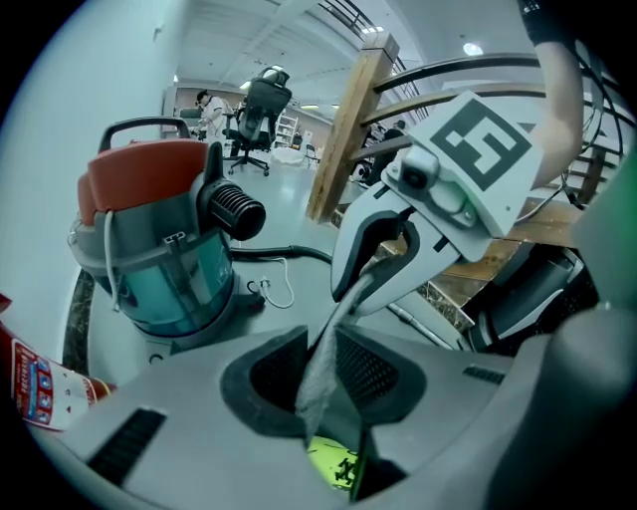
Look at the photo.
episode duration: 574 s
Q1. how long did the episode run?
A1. 574 s

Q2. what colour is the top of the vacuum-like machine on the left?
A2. Its top is a reddish orange.

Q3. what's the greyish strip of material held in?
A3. The jaws of the white gripper

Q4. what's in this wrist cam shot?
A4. A fisheye view of an indoor space where a gripper with a square black-and-white marker holds a greyish strip of material, with a canister vacuum on the floor and a wooden railing behind.

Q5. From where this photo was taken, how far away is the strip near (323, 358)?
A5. Somewhere near 0.087 m.

